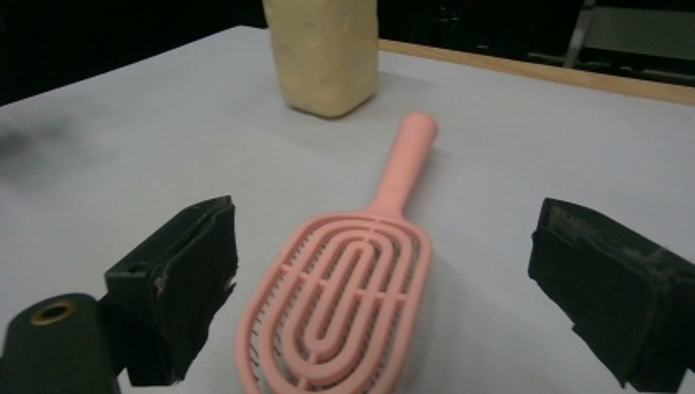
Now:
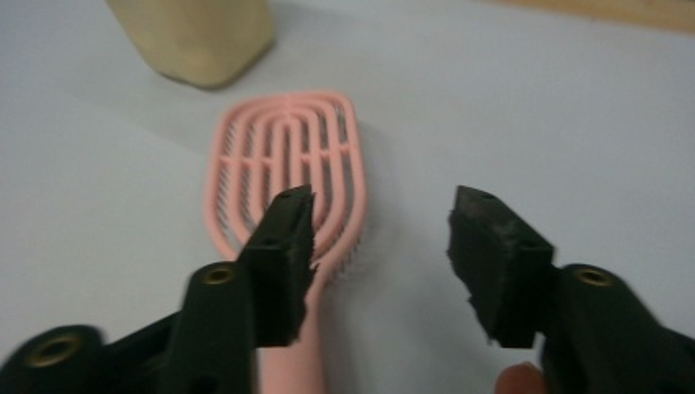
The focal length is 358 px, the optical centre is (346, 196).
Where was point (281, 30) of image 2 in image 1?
[379, 88]
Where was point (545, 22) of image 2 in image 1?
[587, 96]
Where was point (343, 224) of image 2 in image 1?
moved
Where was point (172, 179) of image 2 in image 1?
[304, 169]
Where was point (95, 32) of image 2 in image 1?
[239, 80]
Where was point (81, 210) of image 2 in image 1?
[236, 182]
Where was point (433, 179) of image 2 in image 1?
[504, 184]
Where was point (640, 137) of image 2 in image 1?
[670, 170]
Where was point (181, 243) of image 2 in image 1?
[313, 206]
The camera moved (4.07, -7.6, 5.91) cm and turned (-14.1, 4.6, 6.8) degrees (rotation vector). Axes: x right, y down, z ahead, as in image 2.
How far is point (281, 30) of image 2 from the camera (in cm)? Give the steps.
Same point in image 1: (379, 88)
Lens distortion: small
Corrected for the turn = (379, 88) rotated by (14.1, -4.6, -6.8) degrees = (332, -19)
Disparity in x = 332 - 281 = 51 px
Pixels from centre = 332 - 346 = -14 px
Depth = (focal length * move right - pixels from centre * move ahead) / disparity = (358 * 4.07 - (-14) * 5.91) / 51 = (1457.06 - (-82.74)) / 51 = 1539.8 / 51 = 30.2 cm
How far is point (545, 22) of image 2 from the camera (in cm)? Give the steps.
Same point in image 1: (587, 96)
Lens distortion: small
Corrected for the turn = (587, 96) rotated by (14.1, -4.6, -6.8) degrees = (552, -29)
Disparity in y = -29 - 22 = -51 px
Pixels from centre = -29 - 196 = -225 px
Depth = (focal length * move down - pixels from centre * move ahead) / disparity = (358 * (-7.6) - (-225) * 5.91) / (-51) = (-2720.8 - (-1329.75)) / (-51) = -1391.05 / (-51) = 27.3 cm
